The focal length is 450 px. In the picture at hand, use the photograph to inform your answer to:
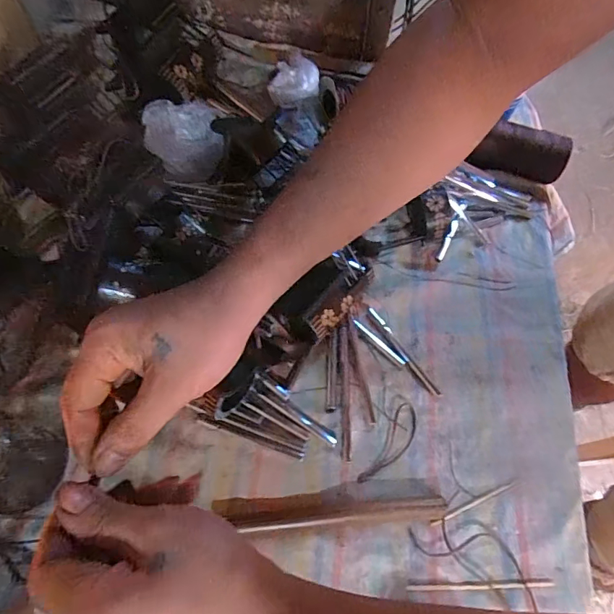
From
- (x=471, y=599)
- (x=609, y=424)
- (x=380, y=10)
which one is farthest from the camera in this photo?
(x=609, y=424)

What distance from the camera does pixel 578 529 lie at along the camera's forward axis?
436mm

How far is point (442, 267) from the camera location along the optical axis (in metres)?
0.55

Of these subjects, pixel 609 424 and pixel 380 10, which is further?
pixel 609 424

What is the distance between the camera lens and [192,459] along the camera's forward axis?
435mm

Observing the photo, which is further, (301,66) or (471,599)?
(301,66)

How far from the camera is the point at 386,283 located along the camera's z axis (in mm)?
535

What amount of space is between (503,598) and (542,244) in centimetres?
40.6

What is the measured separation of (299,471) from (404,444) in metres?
0.11

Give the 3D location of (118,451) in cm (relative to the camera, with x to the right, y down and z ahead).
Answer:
(-10.3, 7.9, 25.4)

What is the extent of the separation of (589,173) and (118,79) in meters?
1.23

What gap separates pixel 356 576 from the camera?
409 mm

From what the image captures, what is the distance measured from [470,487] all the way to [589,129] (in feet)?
3.96

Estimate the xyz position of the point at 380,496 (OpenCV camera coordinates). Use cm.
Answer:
(7.0, 18.1, 44.2)

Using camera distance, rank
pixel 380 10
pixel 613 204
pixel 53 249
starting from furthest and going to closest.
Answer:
pixel 613 204 → pixel 380 10 → pixel 53 249

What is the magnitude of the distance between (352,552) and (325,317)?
0.21 m

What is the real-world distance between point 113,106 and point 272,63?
0.23 meters

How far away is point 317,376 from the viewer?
0.49 meters

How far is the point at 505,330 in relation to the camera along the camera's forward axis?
0.53 meters

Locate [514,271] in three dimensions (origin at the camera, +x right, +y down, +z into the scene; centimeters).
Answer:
(26.1, -4.5, 56.4)

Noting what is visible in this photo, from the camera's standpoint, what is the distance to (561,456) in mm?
466

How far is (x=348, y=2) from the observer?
622 mm

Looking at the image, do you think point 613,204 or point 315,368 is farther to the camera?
point 613,204
